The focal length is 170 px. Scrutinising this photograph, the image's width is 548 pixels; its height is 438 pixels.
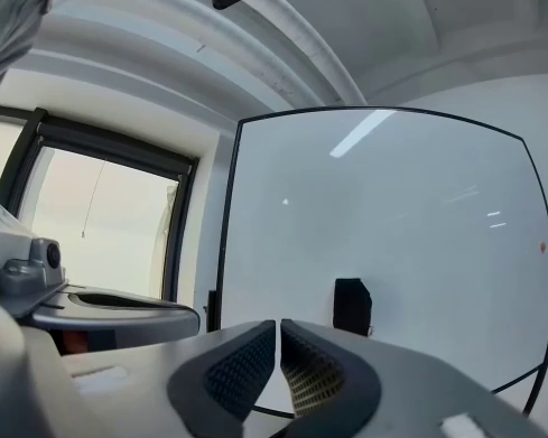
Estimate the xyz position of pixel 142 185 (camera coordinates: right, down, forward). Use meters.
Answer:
(-0.679, -0.186, 0.756)

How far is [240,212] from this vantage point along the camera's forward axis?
0.463 m

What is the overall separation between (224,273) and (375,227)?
0.397m

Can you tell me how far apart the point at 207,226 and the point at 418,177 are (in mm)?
682

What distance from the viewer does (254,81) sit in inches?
26.81

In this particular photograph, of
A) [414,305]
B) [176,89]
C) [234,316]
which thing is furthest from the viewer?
[176,89]

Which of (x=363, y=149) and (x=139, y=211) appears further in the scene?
(x=139, y=211)

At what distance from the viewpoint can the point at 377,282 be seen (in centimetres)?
32.4

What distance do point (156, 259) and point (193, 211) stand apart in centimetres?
32.8

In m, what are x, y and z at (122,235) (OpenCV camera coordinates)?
(-0.734, 0.066, 0.664)

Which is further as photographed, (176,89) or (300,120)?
(176,89)

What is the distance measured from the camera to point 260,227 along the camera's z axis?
435 mm

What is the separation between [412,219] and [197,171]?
0.903m

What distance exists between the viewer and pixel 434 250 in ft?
0.996

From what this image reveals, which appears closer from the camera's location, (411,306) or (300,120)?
(411,306)

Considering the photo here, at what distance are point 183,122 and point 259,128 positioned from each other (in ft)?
1.286

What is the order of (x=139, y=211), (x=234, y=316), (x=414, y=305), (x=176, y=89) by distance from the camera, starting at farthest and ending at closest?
1. (x=139, y=211)
2. (x=176, y=89)
3. (x=234, y=316)
4. (x=414, y=305)

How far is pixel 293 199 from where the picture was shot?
43.2 centimetres

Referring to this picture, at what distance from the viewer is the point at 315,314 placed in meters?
0.340

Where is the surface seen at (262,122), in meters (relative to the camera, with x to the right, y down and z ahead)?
(-0.039, -0.327, 0.540)

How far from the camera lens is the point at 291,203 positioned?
43.1 centimetres

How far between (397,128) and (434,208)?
0.860ft

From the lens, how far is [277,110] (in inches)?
33.12
